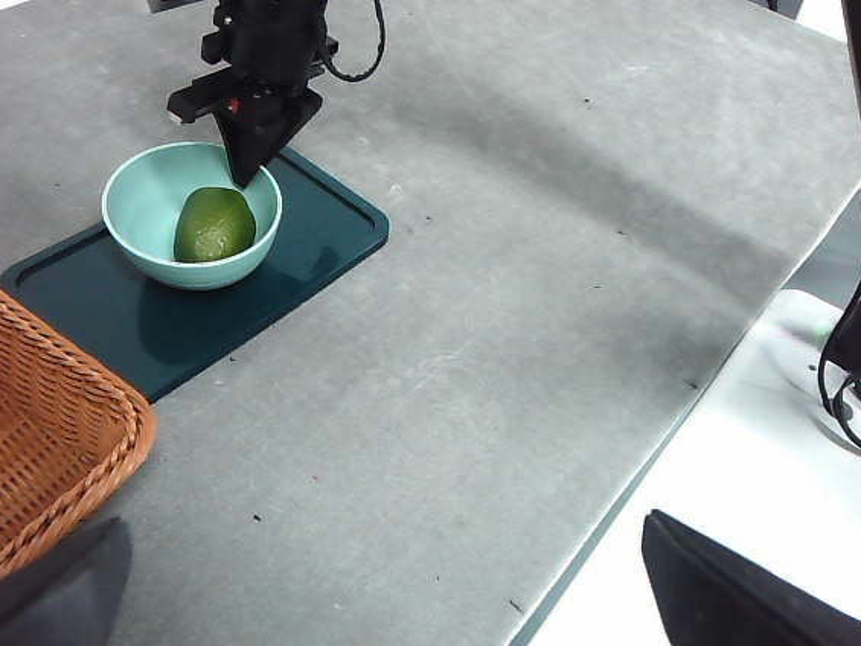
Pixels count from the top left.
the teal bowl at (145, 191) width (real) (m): 0.12
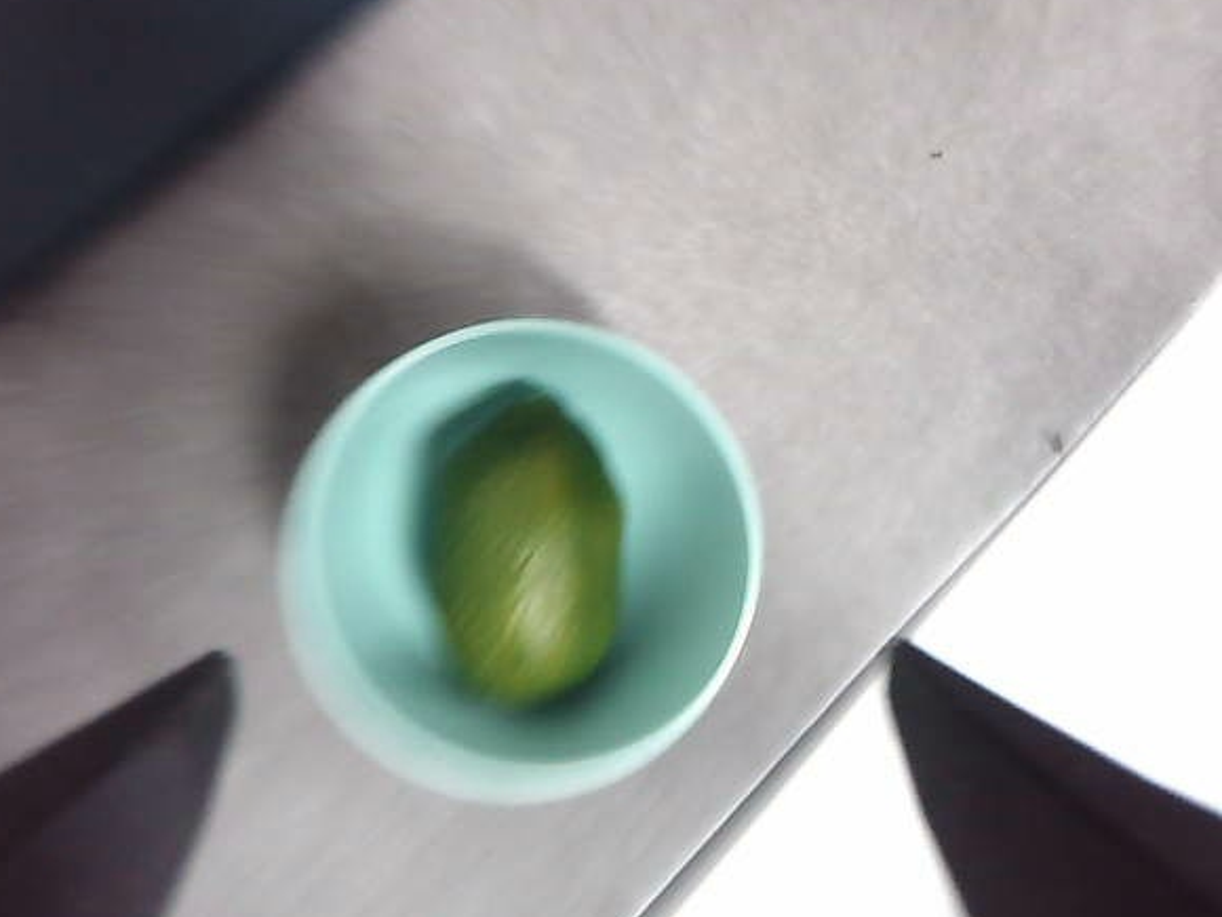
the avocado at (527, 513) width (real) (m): 0.05
